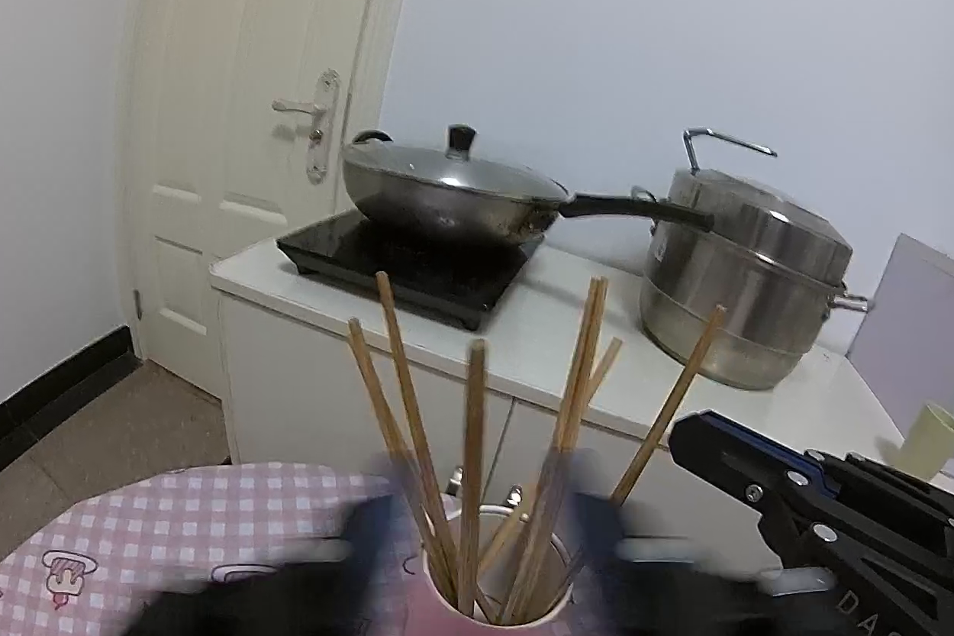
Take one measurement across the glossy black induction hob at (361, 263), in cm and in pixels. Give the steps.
Physical size ~ 27.8 cm
Opposite edges: (279, 250), (510, 287)
Apparent size = sqrt((510 - 279)**2 + (287 - 250)**2) = 234 px
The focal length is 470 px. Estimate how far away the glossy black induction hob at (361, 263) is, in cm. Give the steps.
Depth = focal length * physical size / apparent size = 470 * 27.8 / 234 = 55.8 cm
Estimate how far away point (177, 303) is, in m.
1.263
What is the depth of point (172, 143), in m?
1.022
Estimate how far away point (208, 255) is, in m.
1.142
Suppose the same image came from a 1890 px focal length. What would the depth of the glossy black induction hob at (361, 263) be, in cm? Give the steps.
Depth = focal length * physical size / apparent size = 1890 * 27.8 / 234 = 224.5 cm
